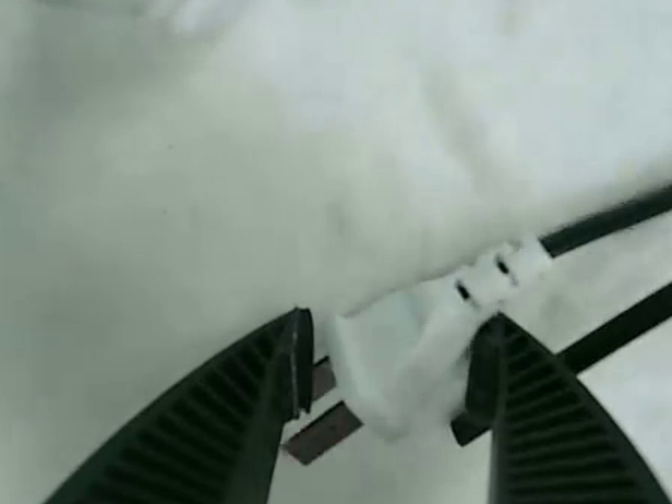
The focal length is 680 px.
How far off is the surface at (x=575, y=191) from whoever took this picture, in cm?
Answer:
11.5 centimetres from the camera.
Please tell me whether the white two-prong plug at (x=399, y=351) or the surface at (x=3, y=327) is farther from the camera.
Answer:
I'd go with the surface at (x=3, y=327).
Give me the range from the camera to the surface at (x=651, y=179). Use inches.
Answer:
It's 4.4 inches away.
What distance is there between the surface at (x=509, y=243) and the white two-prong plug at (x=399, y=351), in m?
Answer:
0.028 metres
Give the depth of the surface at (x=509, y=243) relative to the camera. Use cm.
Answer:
Depth: 12.1 centimetres.
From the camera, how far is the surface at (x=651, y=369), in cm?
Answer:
12.7 centimetres.
